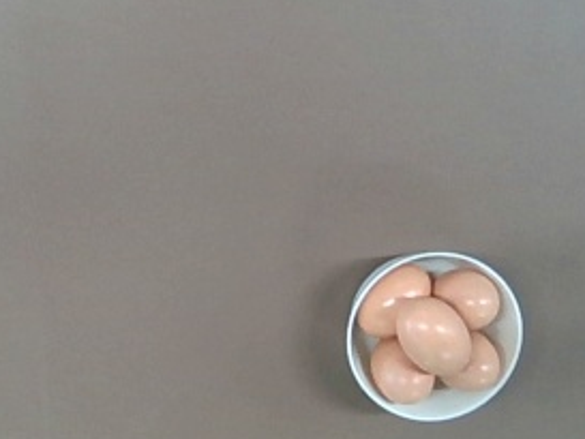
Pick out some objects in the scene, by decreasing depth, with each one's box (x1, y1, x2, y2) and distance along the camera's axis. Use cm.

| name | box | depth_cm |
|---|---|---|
| white bowl | [347, 253, 523, 422] | 56.5 |
| brown egg | [358, 266, 431, 338] | 55.9 |
| brown egg | [444, 332, 501, 392] | 55.6 |
| brown egg | [369, 338, 435, 405] | 55.5 |
| brown egg | [433, 268, 501, 330] | 54.9 |
| brown egg | [396, 298, 471, 377] | 53.1 |

